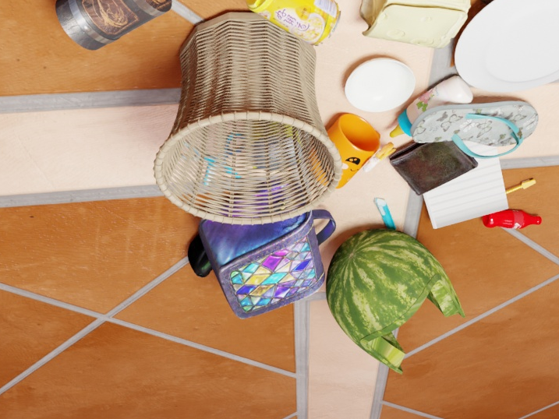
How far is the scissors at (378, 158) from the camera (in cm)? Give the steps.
Edges: (362, 169), (394, 144)
True size across the view: about 6.5 cm
Size in pixels = sqrt((394 - 362)^2 + (169 - 144)^2) = 41 px
Focal length: about 720 px
Depth = focal length * true size / size in pixels = 720 * 6.5 / 41 = 114.1 cm
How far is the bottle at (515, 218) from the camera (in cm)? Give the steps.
Edges: (482, 217), (542, 220)
True size across the view: about 11.6 cm
Size in pixels = sqrt((542 - 482)^2 + (220 - 217)^2) = 60 px
Depth = focal length * true size / size in pixels = 720 * 11.6 / 60 = 139.2 cm
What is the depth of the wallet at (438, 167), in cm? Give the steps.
Edges: (389, 157), (477, 163)
True size across the view: about 14.7 cm
Size in pixels = sqrt((477 - 389)^2 + (163 - 157)^2) = 88 px
Depth = focal length * true size / size in pixels = 720 * 14.7 / 88 = 120.3 cm
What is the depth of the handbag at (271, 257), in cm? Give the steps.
Edges: (190, 263), (323, 264)
True size across the view: about 22.7 cm
Size in pixels = sqrt((323 - 190)^2 + (264 - 263)^2) = 133 px
Depth = focal length * true size / size in pixels = 720 * 22.7 / 133 = 122.9 cm
